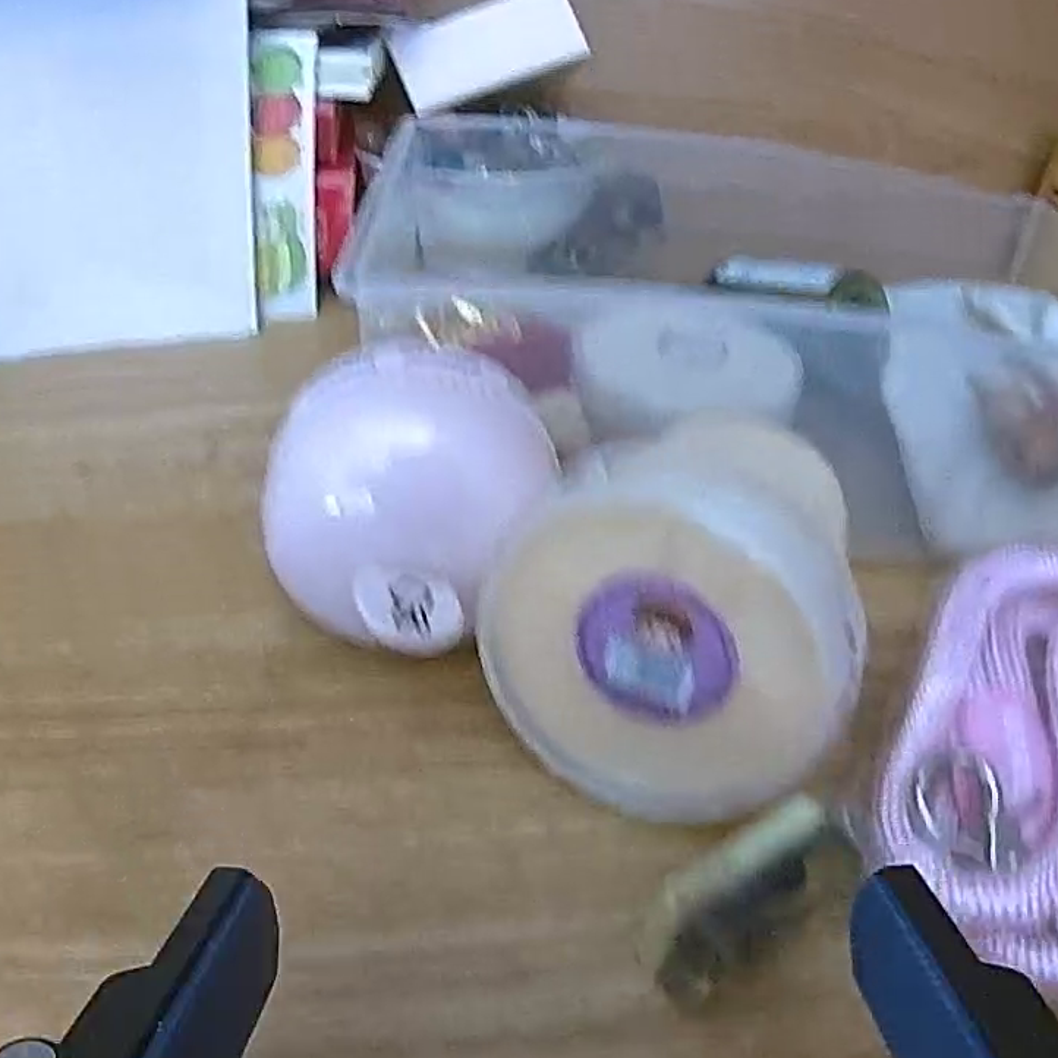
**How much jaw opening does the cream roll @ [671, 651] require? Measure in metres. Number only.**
0.066

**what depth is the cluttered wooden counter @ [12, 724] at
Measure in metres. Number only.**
0.169

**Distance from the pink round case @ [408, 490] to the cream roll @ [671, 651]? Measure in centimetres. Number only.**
5.6

